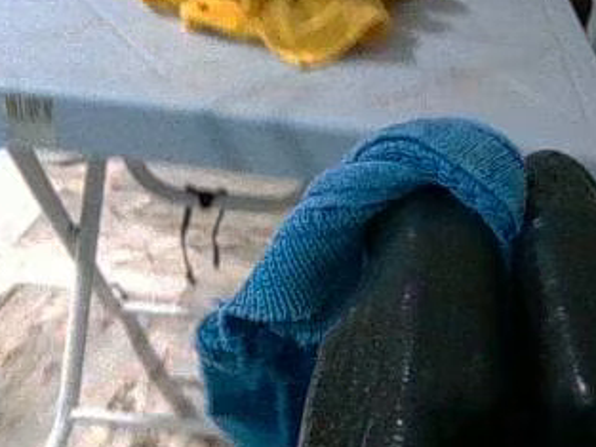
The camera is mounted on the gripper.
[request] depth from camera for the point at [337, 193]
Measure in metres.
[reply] 0.083 m.
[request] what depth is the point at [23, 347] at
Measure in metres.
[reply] 1.338 m.
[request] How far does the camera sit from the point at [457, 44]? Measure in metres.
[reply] 0.555 m.
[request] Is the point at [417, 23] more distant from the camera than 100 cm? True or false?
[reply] False.
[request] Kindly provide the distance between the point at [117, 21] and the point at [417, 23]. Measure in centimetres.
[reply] 22.1 cm.
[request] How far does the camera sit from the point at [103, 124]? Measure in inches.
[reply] 17.8 in.
